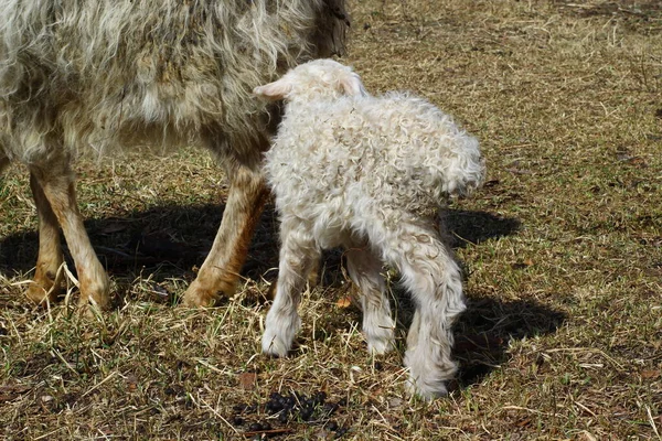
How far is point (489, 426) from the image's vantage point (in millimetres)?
3416

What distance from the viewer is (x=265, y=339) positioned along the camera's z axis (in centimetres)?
397

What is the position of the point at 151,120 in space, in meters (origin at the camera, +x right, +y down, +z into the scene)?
(-0.73, -0.41, 4.14)

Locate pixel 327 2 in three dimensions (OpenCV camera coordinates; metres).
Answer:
(-0.02, -0.93, 4.37)

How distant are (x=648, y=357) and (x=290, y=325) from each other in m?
1.34

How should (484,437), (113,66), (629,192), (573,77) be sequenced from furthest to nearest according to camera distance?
(573,77) > (629,192) > (113,66) > (484,437)

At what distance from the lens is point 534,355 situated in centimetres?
383

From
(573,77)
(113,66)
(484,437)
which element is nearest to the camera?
(484,437)

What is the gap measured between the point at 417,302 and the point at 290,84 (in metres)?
0.98

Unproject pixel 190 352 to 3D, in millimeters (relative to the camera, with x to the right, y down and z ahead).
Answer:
(-556, 521, 4027)

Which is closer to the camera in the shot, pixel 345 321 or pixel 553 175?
pixel 345 321

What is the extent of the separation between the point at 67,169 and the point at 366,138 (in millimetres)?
1695

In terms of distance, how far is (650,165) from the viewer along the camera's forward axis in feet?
19.3

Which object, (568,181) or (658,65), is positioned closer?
(568,181)

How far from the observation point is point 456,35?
8.98m

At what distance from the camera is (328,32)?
448 centimetres

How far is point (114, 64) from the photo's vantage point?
403 centimetres

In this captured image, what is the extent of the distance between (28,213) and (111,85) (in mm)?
1776

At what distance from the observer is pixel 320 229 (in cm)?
358

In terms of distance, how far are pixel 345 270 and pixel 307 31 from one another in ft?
3.94

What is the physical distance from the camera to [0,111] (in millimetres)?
4230

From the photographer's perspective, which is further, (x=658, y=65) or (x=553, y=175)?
(x=658, y=65)

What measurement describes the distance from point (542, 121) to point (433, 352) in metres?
3.62
